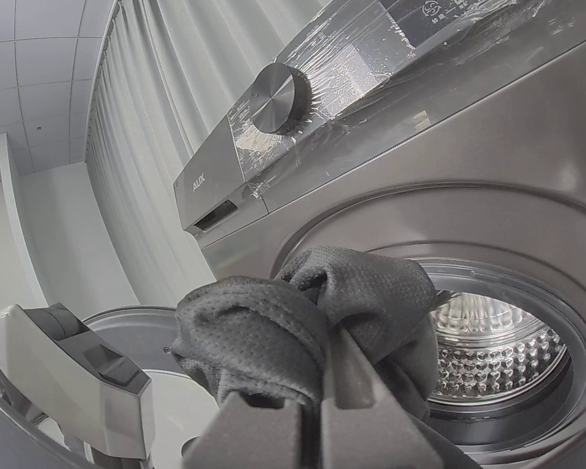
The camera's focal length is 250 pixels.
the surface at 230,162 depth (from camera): 26.4 cm
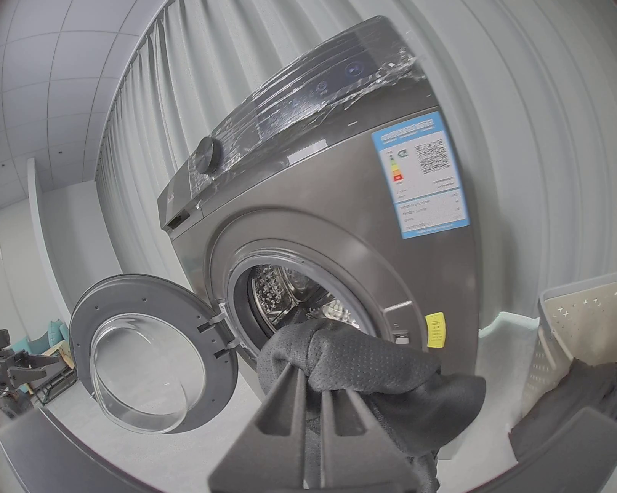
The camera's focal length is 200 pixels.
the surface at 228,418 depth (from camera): 63.6 cm
